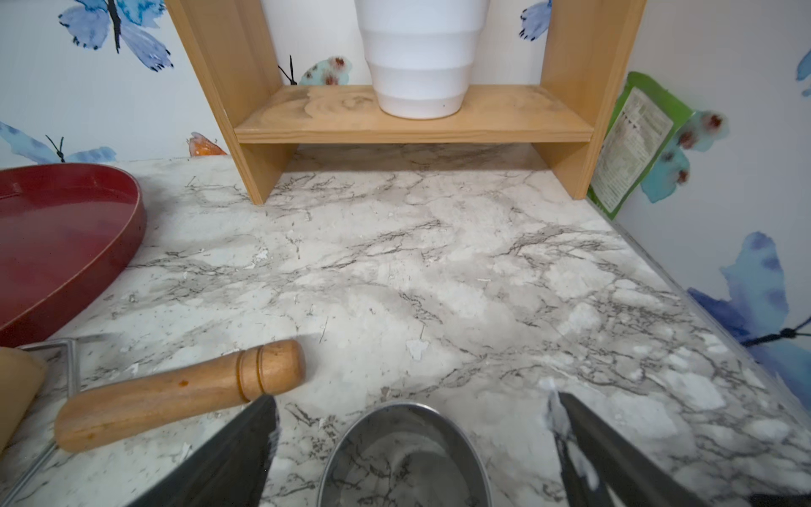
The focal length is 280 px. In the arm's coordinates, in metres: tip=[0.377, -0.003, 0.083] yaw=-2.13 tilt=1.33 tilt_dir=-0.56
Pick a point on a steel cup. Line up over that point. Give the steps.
Steel cup: at (403, 456)
Where the gripper would land: (408, 478)
Gap right in the picture ≈ -0.002 m
Gap up in the picture ≈ 0.009 m
Picture right, in the arm's axes = (cos(yaw), sin(yaw)) = (cos(-2.13), sin(-2.13)) = (-0.531, -0.848)
Picture up, in the arm's axes = (-sin(yaw), cos(yaw)) = (0.848, -0.531)
Move = gap right × picture right + gap up × picture up = -0.002 × (-0.531, -0.848) + 0.009 × (0.848, -0.531) = (0.009, -0.003) m
New position = tip + move = (0.377, -0.003) + (0.009, -0.003) = (0.386, -0.006) m
Distance to move = √(0.009² + (-0.003)²) = 0.009 m
Lined up to begin with (within 0.02 m)? 0.009 < 0.02, so yes
